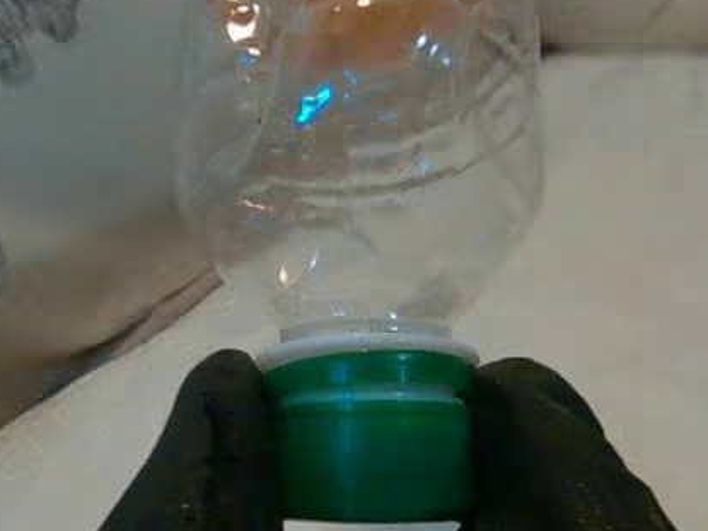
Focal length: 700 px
<question>What's the length of the vector from the green cap seen at [374, 424] to the fabric seen at [684, 279], in cm? Number only.</question>
<answer>43.0</answer>
<question>Tell me how far into the scene the fabric seen at [684, 279] sits, measured from the camera. I need it in cm. Number only.</question>
<answer>44.5</answer>
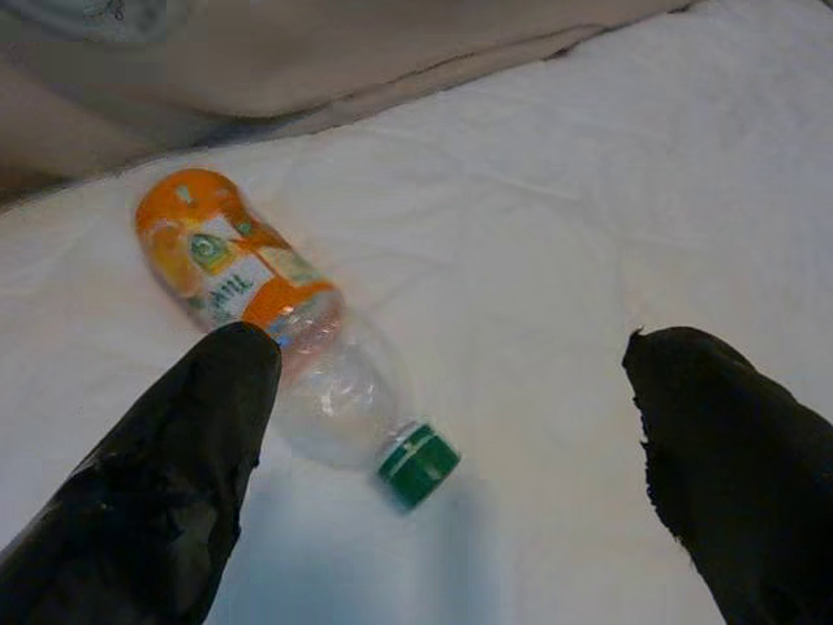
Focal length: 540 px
<question>What's the length of the vector from the fabric seen at [536, 211] to the green cap seen at [418, 465], in cm? Number only.</question>
<answer>21.4</answer>
<question>Tell me how far into the scene the fabric seen at [536, 211] sits, measured from the camera. I need it in cm. Number only.</question>
<answer>37.1</answer>
